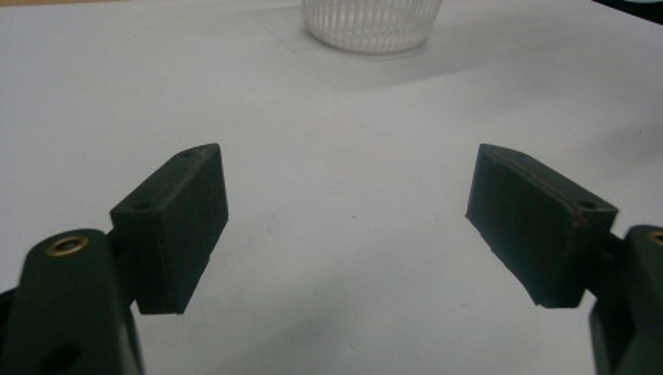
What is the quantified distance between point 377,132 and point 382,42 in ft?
0.367

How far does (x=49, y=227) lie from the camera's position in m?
0.145

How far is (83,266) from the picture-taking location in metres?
0.060

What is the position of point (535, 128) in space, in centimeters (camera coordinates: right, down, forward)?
(15.1, -4.4, 25.0)

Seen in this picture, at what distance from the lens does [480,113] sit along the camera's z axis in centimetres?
25.6

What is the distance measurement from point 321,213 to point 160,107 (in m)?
0.129

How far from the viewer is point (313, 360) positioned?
0.397 ft

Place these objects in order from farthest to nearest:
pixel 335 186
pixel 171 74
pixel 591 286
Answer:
pixel 171 74, pixel 335 186, pixel 591 286

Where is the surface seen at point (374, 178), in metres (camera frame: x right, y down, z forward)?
(0.024, -0.005, 0.191)

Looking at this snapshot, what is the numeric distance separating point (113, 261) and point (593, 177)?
261 mm

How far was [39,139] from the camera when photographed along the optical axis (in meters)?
0.180

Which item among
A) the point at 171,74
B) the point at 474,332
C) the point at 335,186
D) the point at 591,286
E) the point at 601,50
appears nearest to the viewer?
the point at 591,286

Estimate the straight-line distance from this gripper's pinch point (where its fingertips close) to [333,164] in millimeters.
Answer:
88

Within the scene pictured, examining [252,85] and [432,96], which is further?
[432,96]

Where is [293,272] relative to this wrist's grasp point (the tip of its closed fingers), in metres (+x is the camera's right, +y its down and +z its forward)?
(-0.021, 0.041, 0.037)

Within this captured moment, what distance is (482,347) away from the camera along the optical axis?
13.2 centimetres

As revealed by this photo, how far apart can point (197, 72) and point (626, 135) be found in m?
0.328

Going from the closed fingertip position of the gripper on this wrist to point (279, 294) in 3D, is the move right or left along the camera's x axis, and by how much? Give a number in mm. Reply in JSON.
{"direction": "left", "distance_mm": 26}

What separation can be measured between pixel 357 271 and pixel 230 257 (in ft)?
0.181

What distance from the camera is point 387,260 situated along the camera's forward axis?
0.155 metres

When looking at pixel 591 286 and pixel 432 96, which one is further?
pixel 432 96

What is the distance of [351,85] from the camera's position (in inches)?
10.28

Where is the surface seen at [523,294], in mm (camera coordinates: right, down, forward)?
(85, 48, 150)

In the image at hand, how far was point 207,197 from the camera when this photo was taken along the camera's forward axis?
0.301 feet

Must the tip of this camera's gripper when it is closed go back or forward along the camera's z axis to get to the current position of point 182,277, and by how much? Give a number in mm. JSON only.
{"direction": "back", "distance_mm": 32}

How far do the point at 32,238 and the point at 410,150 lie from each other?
0.194 m

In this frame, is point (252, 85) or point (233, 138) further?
point (252, 85)
